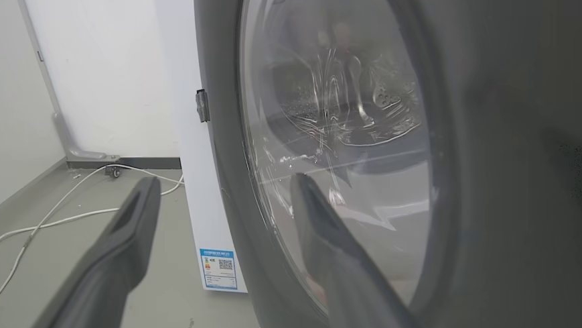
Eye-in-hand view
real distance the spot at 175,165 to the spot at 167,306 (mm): 645
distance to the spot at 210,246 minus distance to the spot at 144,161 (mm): -595
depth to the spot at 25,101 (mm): 962
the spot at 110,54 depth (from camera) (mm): 1017
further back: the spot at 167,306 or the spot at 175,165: spot at 175,165
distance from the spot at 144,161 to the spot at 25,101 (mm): 450
